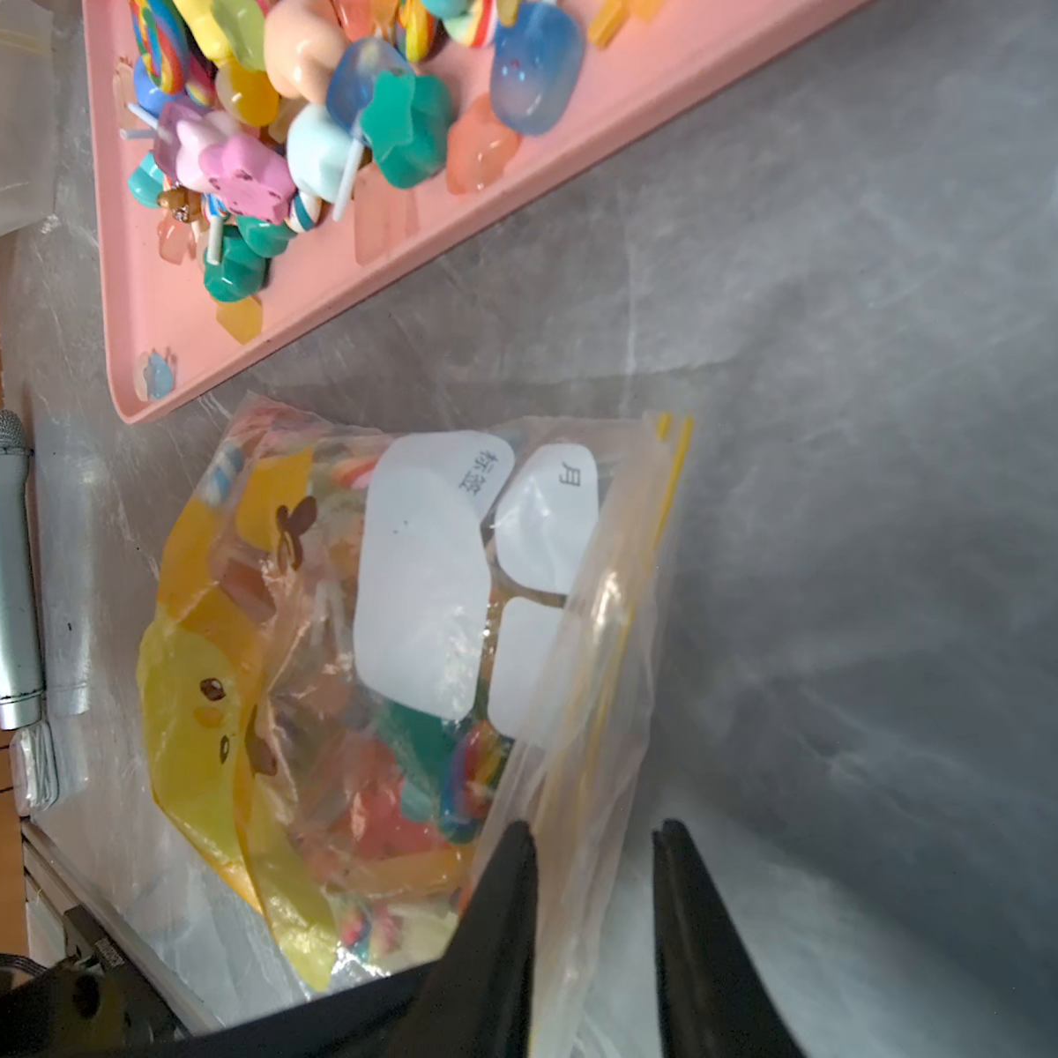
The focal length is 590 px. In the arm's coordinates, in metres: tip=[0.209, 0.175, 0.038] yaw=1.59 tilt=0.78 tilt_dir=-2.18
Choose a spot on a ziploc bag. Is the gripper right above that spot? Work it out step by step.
Ziploc bag: pixel (398, 648)
Going straight down, the gripper lands at: (688, 786)
Gap right in the picture ~ -0.057 m
Gap up in the picture ~ 0.022 m
Picture right, in the arm's axes = (cos(yaw), sin(yaw)) = (cos(1.59), sin(1.59)) = (-0.019, 1.000)
Picture up, in the arm's axes = (-sin(yaw), cos(yaw)) = (-1.000, -0.019)
Move = gap right * picture right + gap up * picture up = -0.057 * (-0.019, 1.000) + 0.022 * (-1.000, -0.019) = (-0.021, -0.057) m
Target = tip + move = (0.209, 0.175) + (-0.021, -0.057) = (0.188, 0.118) m
Distance to move = sqrt((-0.021)**2 + (-0.057)**2) = 0.061 m
Lined up (within 0.02 m)? 0.061 >= 0.02, so no
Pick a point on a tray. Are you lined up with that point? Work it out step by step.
Tray: pixel (669, 60)
Going straight down, the gripper lands at: (688, 786)
Gap right in the picture ~ -0.004 m
Gap up in the picture ~ 0.129 m
Picture right, in the arm's axes = (cos(yaw), sin(yaw)) = (cos(1.59), sin(1.59)) = (-0.019, 1.000)
Picture up, in the arm's axes = (-sin(yaw), cos(yaw)) = (-1.000, -0.019)
Move = gap right * picture right + gap up * picture up = -0.004 * (-0.019, 1.000) + 0.129 * (-1.000, -0.019) = (-0.129, -0.006) m
Target = tip + move = (0.209, 0.175) + (-0.129, -0.006) = (0.080, 0.169) m
Distance to move = sqrt((-0.129)**2 + (-0.006)**2) = 0.129 m
Lined up (within 0.02 m)? 0.129 >= 0.02, so no
